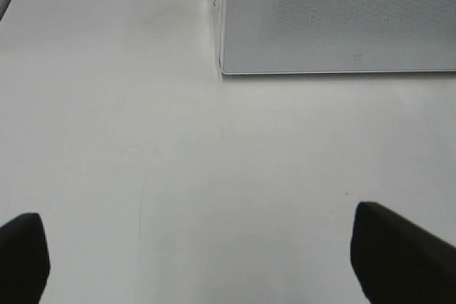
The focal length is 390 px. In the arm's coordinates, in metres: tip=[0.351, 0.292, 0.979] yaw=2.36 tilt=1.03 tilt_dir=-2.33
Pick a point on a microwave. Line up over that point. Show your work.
Microwave: at (337, 22)
Going straight down, the gripper lands: below the image
Error right in the image: about 0.164 m
Error up in the image: about 0.366 m
Image right, in the arm's axes = (cos(yaw), sin(yaw)) = (cos(2.36), sin(2.36)) = (-0.710, 0.704)
Image up, in the arm's axes = (-sin(yaw), cos(yaw)) = (-0.704, -0.710)
Move = error right * image right + error up * image up = 0.164 * (-0.710, 0.704) + 0.366 * (-0.704, -0.710) = (-0.374, -0.144) m
Target = tip + move = (0.351, 0.292) + (-0.374, -0.144) = (-0.023, 0.148) m
Distance to move = sqrt((-0.374)^2 + (-0.144)^2) = 0.401 m
Lined up before the move (within 0.02 m)? 0.401 >= 0.02, so no
